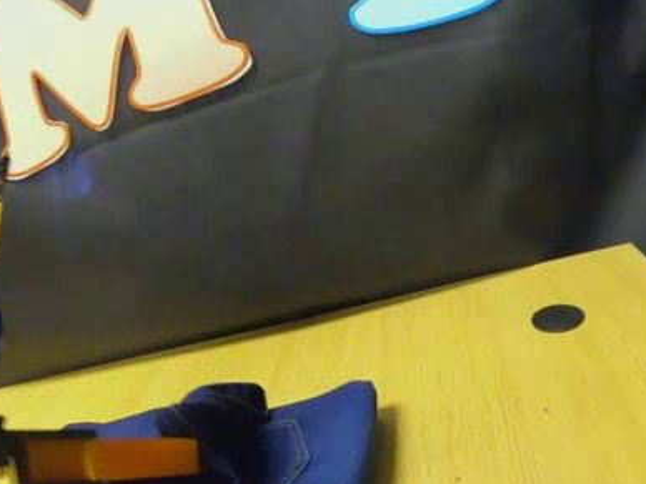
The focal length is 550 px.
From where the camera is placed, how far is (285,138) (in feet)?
1.998

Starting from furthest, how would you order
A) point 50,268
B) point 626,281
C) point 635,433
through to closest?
point 50,268
point 626,281
point 635,433

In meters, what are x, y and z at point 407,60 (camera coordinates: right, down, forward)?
(0.084, -0.233, 0.563)

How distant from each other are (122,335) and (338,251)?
0.355m

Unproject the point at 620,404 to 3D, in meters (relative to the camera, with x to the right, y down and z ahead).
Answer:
(0.228, 0.140, 0.347)

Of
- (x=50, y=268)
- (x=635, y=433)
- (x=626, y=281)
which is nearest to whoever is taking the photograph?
(x=635, y=433)

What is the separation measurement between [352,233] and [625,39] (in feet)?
1.431

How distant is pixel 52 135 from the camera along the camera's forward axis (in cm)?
62.1

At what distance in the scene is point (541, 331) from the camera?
48.8 centimetres

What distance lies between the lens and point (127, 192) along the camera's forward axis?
0.644 m

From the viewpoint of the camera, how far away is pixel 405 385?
19.06 inches

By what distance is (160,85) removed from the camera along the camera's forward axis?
60.3 cm

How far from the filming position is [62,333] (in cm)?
74.8

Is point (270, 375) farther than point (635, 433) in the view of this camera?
Yes

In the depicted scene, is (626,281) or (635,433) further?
(626,281)

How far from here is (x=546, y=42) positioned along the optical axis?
53.5cm

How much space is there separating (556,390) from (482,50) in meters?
0.416

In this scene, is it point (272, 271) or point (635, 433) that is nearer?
point (635, 433)

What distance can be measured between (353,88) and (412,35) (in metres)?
0.095

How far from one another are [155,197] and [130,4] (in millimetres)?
286

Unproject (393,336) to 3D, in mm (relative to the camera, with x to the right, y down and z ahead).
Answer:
(78, 120, 581)

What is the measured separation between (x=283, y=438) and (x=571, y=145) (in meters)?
0.488

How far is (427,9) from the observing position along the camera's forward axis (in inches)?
21.26
